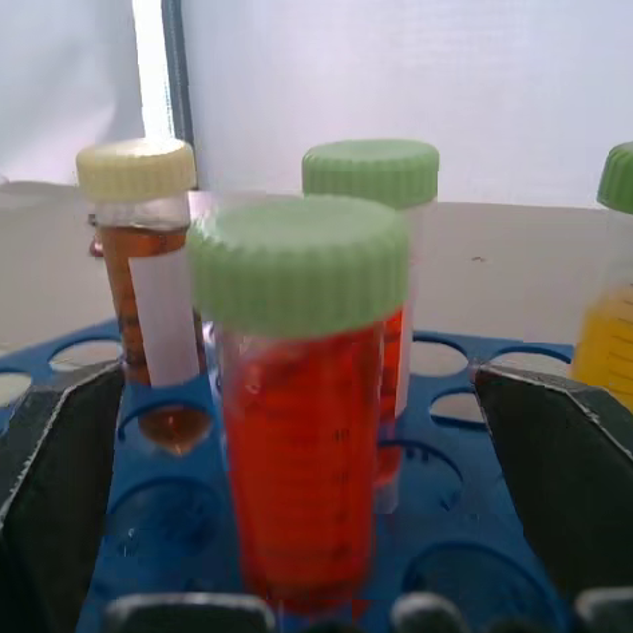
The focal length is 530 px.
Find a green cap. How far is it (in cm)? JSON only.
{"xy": [315, 266], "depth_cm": 7.4}
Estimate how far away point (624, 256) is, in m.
0.120
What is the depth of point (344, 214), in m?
0.086
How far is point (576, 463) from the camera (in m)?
0.072
